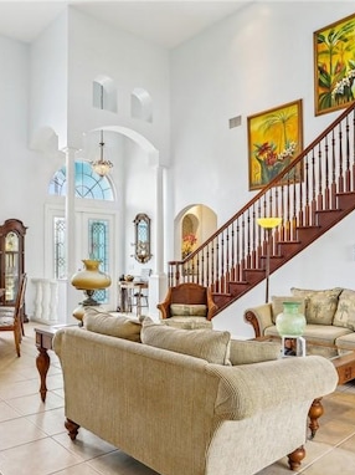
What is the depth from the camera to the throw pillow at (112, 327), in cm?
251.6
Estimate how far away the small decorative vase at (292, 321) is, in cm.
306.2
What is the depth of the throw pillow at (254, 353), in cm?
221.5
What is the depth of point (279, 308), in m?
4.852
